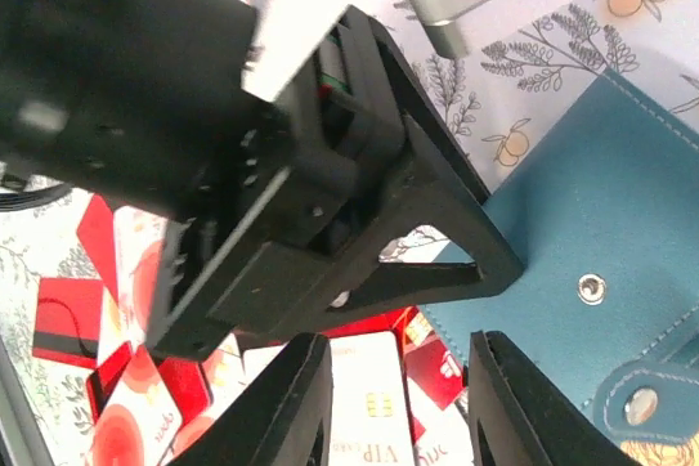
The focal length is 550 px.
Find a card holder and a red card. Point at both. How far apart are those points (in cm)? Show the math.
Card holder: pixel (668, 249), depth ≈ 15.1 cm
Red card: pixel (70, 295), depth ≈ 36.0 cm
Gap across the image ≈ 29.6 cm
Depth gap = 36.0 - 15.1 = 20.9 cm
Straight-line distance = sqrt(gap across the image^2 + depth gap^2) = sqrt(29.6^2 + 20.9^2) = 36.2 cm
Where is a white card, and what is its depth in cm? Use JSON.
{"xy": [368, 437], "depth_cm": 21.3}
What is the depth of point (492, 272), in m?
0.167
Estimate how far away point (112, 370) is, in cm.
31.8
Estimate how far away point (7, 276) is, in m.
0.417
